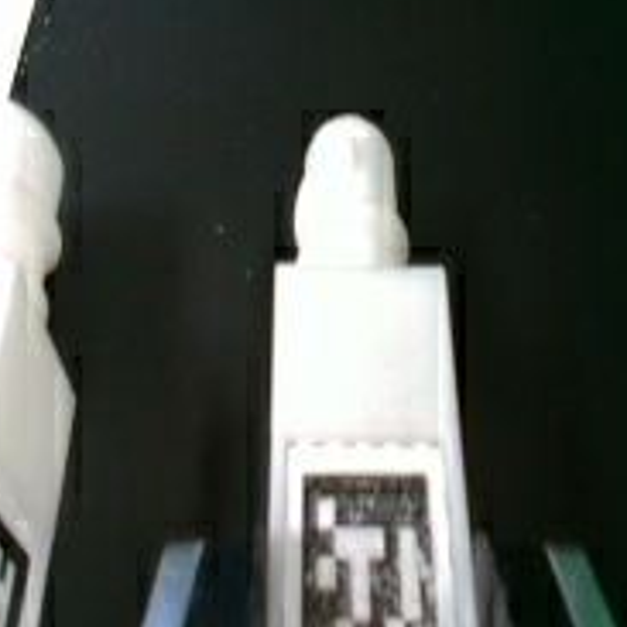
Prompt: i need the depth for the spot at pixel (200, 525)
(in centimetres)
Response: 11.3 cm.

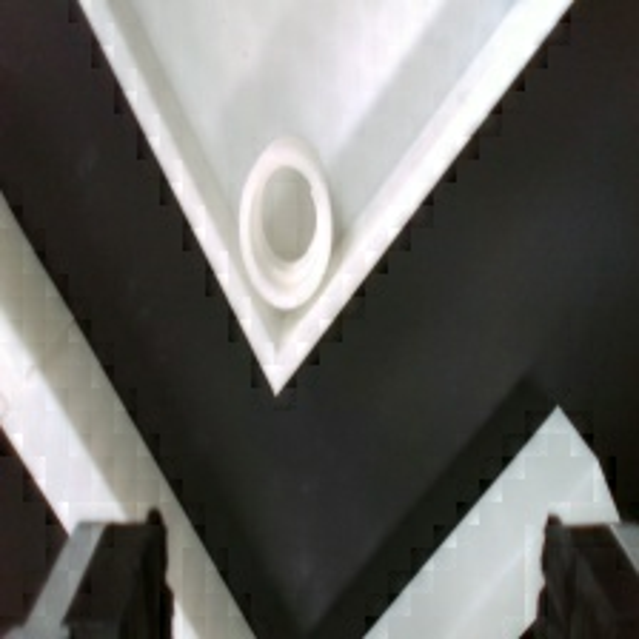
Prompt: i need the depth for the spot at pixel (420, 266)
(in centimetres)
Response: 18.9 cm.

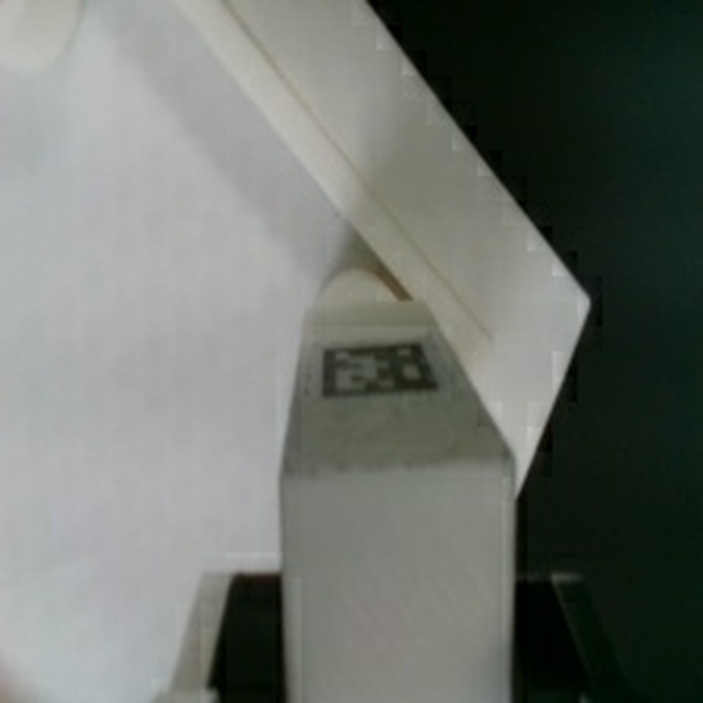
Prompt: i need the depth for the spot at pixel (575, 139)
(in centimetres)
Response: 16.1 cm.

